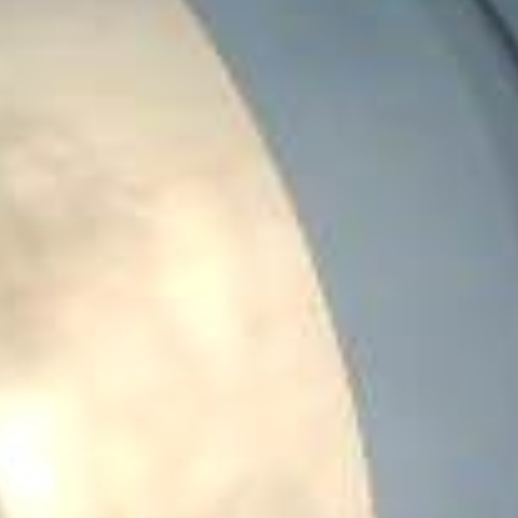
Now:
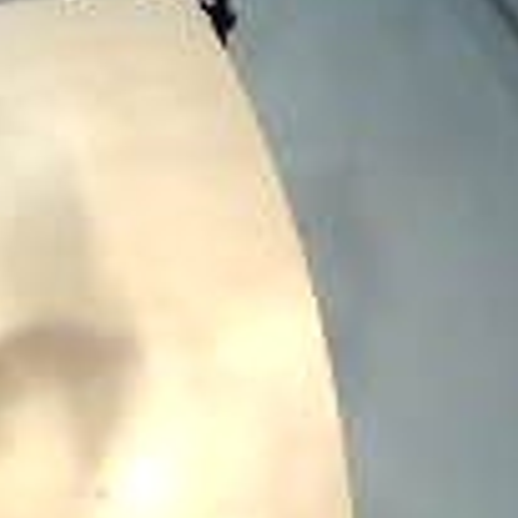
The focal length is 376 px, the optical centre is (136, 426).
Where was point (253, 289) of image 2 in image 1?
[196, 162]
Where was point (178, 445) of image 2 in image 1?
[132, 490]
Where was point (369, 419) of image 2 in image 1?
hidden
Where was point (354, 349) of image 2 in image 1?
hidden
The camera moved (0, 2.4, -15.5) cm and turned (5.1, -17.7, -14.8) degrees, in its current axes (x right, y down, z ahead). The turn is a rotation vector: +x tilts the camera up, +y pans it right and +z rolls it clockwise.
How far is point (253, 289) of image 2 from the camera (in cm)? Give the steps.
Same point in image 1: (196, 162)
Lens distortion: too large to triangulate
Depth ≈ 28.6 cm
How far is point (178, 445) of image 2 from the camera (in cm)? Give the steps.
Same point in image 1: (132, 490)
Lens distortion: small
Corrected for the turn = (132, 490) rotated by (-5.1, 17.7, 14.8) degrees = (229, 540)
Shift in y = 540 - 445 = 95 px
Pixels from centre = 540 - 426 = 114 px
Depth = (focal length * move down - pixels from centre * move ahead) / shift = (376 * 2.4 - 114 * (-15.5)) / 95 = (902.4 - (-1767)) / 95 = 2669.4 / 95 = 28.1 cm
